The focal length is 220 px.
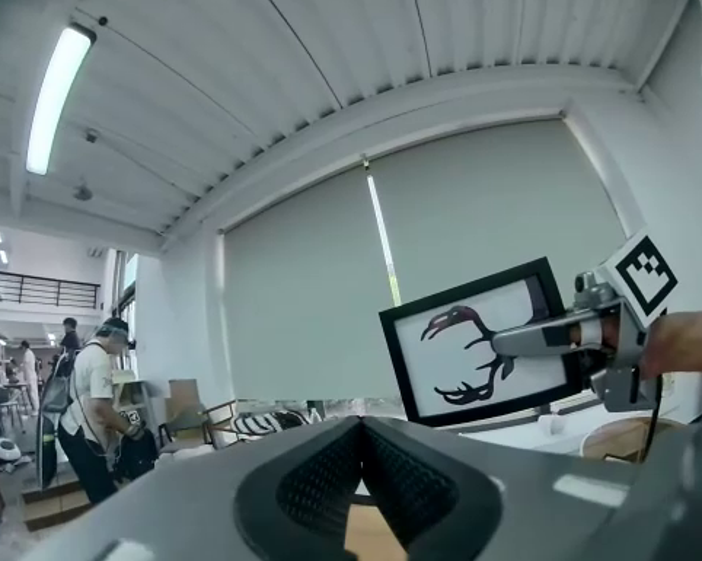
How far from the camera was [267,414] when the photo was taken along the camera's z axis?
48.55 inches

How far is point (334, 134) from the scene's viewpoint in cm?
166.6

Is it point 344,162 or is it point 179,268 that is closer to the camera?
point 344,162

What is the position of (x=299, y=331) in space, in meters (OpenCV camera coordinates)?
(-0.421, 0.405, 1.717)

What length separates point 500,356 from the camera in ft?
0.661

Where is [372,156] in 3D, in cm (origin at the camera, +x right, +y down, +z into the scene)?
(16.4, -103.1, 173.1)

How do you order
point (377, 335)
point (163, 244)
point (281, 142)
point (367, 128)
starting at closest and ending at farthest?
point (377, 335)
point (367, 128)
point (281, 142)
point (163, 244)

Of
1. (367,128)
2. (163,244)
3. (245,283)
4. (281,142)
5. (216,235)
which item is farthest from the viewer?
(163,244)

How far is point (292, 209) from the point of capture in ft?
6.536

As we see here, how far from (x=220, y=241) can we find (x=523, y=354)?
2.789 metres

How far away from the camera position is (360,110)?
5.123ft

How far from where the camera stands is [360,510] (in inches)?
23.67

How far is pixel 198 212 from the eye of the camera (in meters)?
2.189

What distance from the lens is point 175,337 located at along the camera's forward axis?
85.40 inches

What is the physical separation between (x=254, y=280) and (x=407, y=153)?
1739 mm

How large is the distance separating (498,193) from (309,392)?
6.743ft

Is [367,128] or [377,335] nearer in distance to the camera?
[377,335]

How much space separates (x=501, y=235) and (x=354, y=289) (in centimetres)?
108.2

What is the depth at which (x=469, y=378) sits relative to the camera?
21.6cm

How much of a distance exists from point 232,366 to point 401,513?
2403 mm

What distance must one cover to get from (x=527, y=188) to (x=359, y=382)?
6.050 ft

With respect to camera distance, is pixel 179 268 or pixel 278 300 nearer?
pixel 278 300

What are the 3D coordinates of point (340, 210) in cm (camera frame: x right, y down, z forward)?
(-9.0, -57.0, 177.5)
